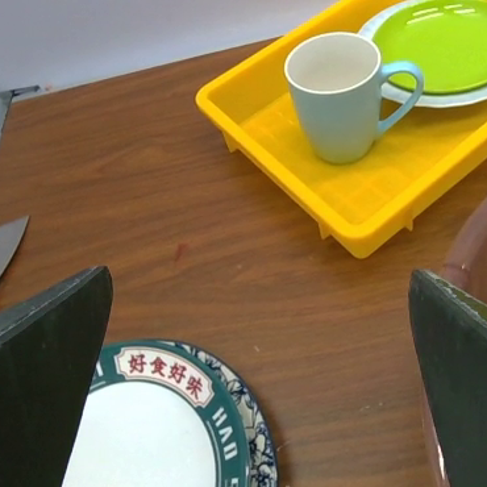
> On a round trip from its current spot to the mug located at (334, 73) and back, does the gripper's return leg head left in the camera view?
yes
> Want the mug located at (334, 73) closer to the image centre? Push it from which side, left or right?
right
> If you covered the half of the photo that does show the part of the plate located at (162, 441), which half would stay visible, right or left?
right
